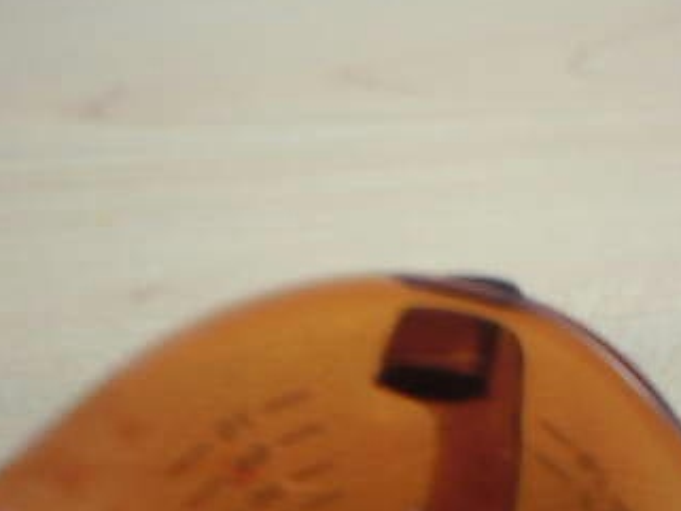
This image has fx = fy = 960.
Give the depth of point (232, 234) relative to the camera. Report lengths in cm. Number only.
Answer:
21.6
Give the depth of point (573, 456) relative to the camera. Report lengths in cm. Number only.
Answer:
9.4
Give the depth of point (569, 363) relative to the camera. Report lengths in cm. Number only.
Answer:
9.2
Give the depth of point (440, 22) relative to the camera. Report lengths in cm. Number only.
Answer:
27.7
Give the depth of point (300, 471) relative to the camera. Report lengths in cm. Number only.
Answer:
10.9
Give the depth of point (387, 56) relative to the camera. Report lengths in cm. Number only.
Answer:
26.6
